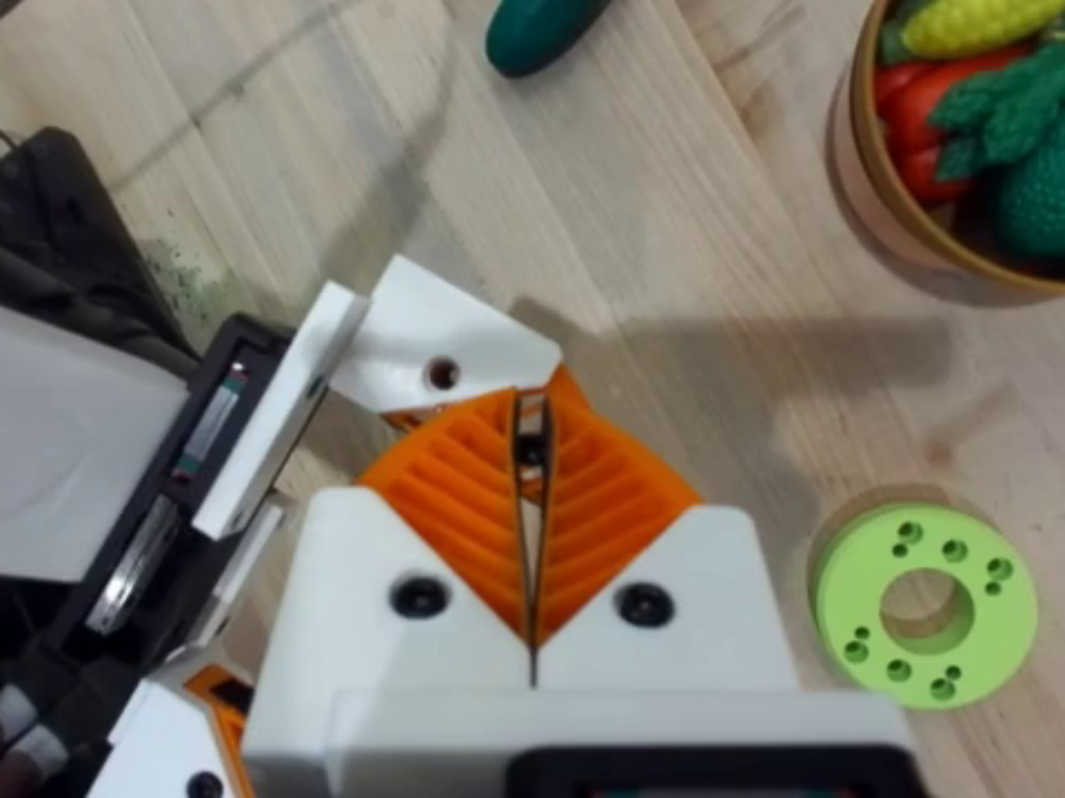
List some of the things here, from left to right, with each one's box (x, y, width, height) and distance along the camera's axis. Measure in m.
1. lime green ring: [812, 503, 226, 206]; 0.343 m
2. red toy pepper: [876, 47, 154, 159]; 0.282 m

